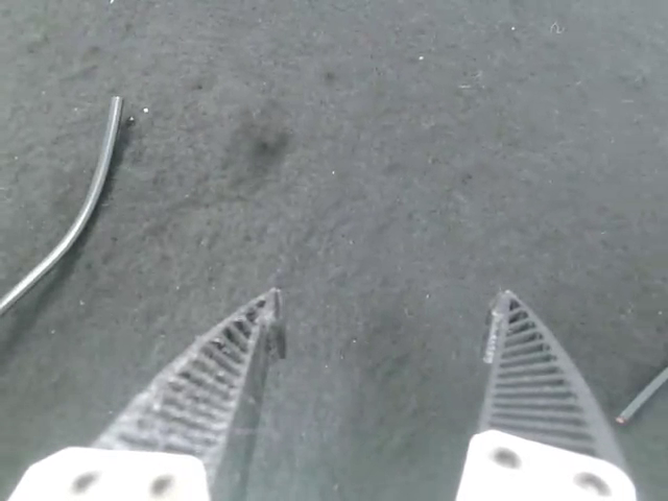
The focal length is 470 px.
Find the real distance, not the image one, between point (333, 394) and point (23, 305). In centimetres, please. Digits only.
11.7
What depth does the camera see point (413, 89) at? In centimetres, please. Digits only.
20.3
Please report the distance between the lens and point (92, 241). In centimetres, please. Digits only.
18.0
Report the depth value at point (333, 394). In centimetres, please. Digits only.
16.3
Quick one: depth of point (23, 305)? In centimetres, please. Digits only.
17.3
